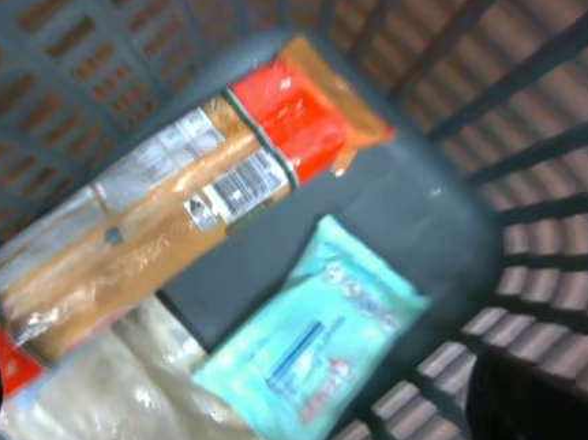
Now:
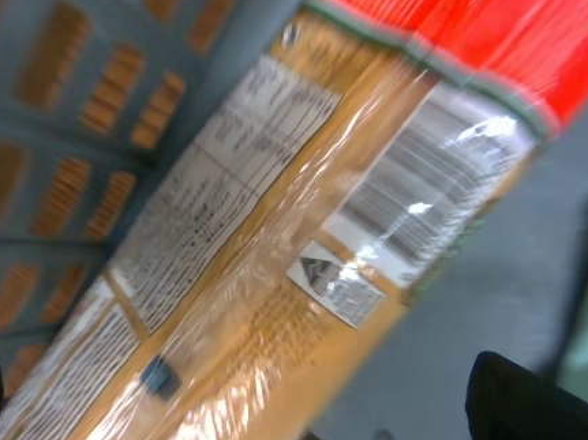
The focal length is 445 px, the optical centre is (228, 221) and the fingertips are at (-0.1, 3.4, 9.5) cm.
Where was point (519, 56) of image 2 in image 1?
[292, 148]
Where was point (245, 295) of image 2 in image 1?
[163, 209]
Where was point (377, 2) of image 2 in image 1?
[252, 105]
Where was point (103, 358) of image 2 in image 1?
[84, 223]
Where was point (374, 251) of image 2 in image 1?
[220, 204]
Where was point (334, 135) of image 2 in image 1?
[219, 154]
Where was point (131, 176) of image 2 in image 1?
[113, 137]
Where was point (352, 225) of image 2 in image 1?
[214, 192]
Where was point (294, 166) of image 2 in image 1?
[198, 161]
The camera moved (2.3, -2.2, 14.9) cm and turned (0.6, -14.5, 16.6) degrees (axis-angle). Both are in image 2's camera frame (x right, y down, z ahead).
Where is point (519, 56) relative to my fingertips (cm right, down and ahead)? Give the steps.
In image 1: (292, 148)
Lens distortion: small
With the camera's turn undone = (292, 148) rotated by (-0.6, 14.5, -16.6) degrees = (387, 115)
Parallax in x = 387 - 519 = -132 px
Pixels from centre = 387 - 228 = 159 px
Depth = (focal length × move right - pixels from centre × move ahead) / parallax = (445 × 2.3 - 159 × 14.9) / (-132) = (1023.5 - 2369.1) / (-132) = -1345.6 / (-132) = 10.2 cm
Right of the camera = (x - centre x) × depth / focal length = (519 - 228) × 10.2 / 445 = 6.7 cm
Down from the camera = (y - centre y) × depth / focal length = (56 - 221) × 10.2 / 445 = -3.8 cm
From the fingertips = (right, down, depth) - fingertips = (6.7, -3.8, 10.2) - (-0.1, 3.4, 9.5) = (6.8, -7.2, 0.7) cm
Is that point where the fingertips would close? no
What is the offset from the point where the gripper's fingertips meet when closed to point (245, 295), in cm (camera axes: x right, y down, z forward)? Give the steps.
In image 1: (163, 209)
Lens distortion: small
With the camera's turn undone = (163, 209) rotated by (-0.6, 14.5, -16.6) degrees = (275, 216)
Parallax in y = 216 - 295 = -79 px
Pixels from centre = 216 - 221 = -5 px
Depth = (focal length × move down - pixels from centre × move ahead) / parallax = (445 × (-2.2) - (-5) × 14.9) / (-79) = (-979 - (-74.5)) / (-79) = -904.5 / (-79) = 11.4 cm
Right of the camera = (x - centre x) × depth / focal length = (245 - 228) × 11.4 / 445 = 0.4 cm
Down from the camera = (y - centre y) × depth / focal length = (295 - 221) × 11.4 / 445 = 1.9 cm
From the fingertips = (right, down, depth) - fingertips = (0.4, 1.9, 11.4) - (-0.1, 3.4, 9.5) = (0.5, -1.5, 1.9) cm
Is that point where the fingertips would close? no
